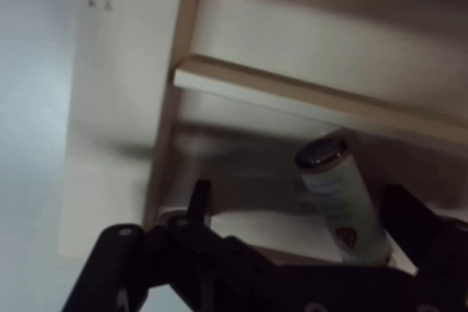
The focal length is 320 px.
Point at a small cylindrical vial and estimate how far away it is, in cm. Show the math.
Location: (324, 159)
Edge pixels: (322, 215), (368, 193)
Apparent span = sqrt((368 - 322)**2 + (215 - 193)**2) = 51 px
Physical span ~ 2.2 cm
Depth = focal length * physical span / apparent span = 320 * 2.2 / 51 = 13.8 cm
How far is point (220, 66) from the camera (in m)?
0.135
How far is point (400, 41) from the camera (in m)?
0.132
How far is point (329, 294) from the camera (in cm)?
8.1
